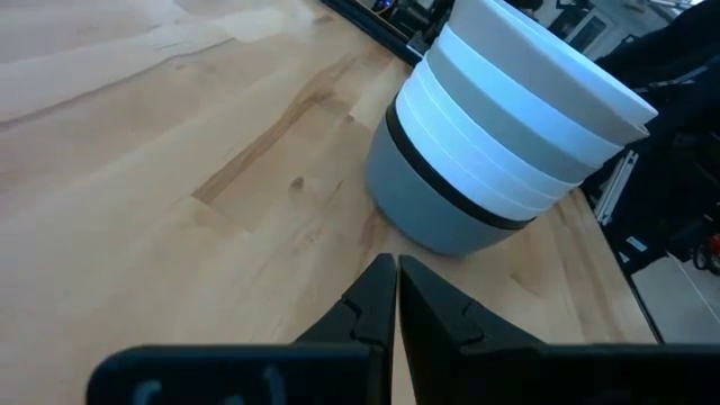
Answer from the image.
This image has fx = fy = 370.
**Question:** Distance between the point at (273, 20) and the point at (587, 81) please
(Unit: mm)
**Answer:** 281 mm

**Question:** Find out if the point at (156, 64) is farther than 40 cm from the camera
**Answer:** no

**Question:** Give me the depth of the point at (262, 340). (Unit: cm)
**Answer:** 16 cm

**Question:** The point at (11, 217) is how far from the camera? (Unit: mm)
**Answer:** 139 mm

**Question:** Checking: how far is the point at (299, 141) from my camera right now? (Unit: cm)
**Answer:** 26 cm

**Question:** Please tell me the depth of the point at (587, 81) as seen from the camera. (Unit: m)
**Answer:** 0.17 m

